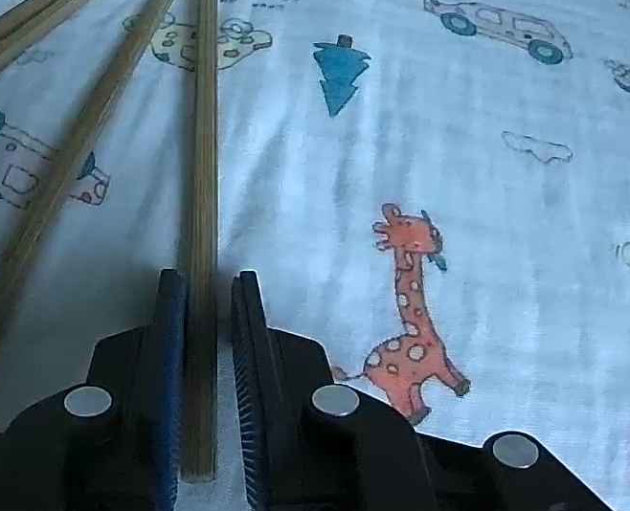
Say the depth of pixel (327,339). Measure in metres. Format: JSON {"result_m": 0.129}
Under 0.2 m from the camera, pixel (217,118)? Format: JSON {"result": true}
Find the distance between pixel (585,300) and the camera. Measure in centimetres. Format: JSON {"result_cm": 13.7}
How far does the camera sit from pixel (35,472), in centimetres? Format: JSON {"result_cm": 6.4}
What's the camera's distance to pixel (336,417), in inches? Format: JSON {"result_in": 3.2}
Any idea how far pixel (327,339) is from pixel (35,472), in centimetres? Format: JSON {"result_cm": 7.4}
